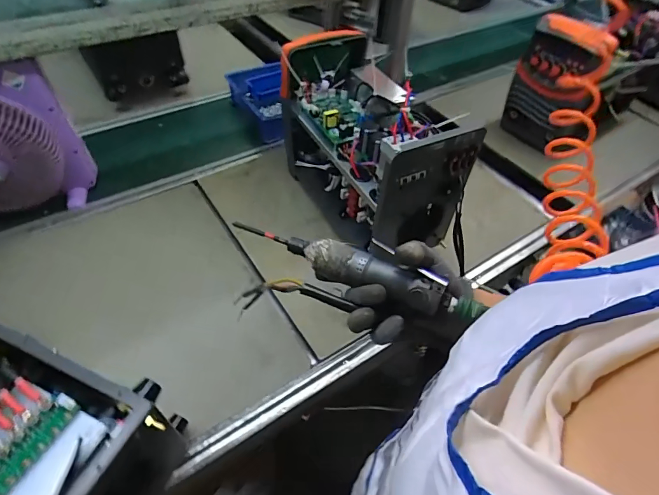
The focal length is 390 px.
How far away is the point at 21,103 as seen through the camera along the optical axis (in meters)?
0.789

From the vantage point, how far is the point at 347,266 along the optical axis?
0.414m

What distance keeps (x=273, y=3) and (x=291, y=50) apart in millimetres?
216

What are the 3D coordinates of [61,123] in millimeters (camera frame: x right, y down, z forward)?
(-573, -265, 858)

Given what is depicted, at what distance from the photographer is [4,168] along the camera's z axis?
31.99 inches

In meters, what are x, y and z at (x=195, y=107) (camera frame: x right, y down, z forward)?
(-0.426, -0.444, 1.270)

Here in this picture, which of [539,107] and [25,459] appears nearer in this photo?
[25,459]

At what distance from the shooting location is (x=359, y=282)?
0.416 meters

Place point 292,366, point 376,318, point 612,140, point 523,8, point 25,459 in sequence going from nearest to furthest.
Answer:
point 376,318 < point 25,459 < point 292,366 < point 612,140 < point 523,8

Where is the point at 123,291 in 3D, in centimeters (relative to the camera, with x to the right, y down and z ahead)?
(-39.6, 8.5, 76.6)

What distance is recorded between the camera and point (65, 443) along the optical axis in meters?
0.471

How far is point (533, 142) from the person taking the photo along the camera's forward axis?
1.239m

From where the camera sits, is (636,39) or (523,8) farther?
(523,8)

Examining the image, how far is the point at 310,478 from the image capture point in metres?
0.846

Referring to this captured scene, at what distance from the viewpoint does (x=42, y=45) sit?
0.713 meters

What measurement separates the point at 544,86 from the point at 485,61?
65.3 centimetres

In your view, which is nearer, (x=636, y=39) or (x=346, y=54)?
(x=346, y=54)

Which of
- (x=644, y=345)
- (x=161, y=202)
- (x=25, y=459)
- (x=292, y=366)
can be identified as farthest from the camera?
(x=161, y=202)

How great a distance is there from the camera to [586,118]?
64.5 centimetres

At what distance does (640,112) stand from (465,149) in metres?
1.168

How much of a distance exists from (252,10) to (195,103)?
468mm

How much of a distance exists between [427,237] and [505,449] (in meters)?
0.664

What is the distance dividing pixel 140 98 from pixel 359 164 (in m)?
1.006
